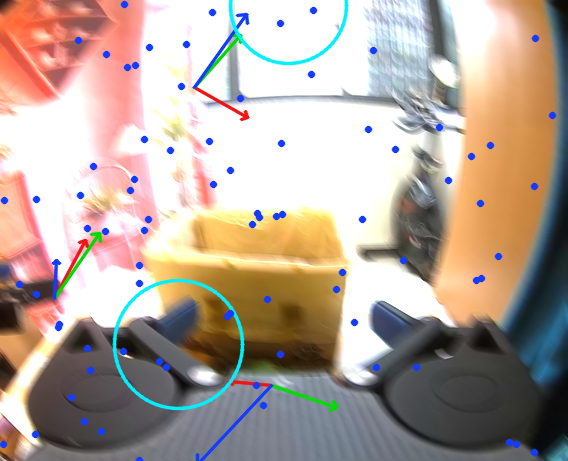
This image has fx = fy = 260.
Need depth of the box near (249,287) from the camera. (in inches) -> 13.3 inches.
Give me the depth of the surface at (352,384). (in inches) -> 2.1 inches.
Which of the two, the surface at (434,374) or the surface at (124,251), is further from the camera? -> The surface at (124,251).
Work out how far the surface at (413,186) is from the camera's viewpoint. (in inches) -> 53.0 inches.
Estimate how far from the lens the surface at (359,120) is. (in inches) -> 59.8 inches.
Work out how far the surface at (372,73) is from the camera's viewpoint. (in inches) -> 59.5 inches.
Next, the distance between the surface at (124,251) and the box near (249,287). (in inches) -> 41.8 inches.
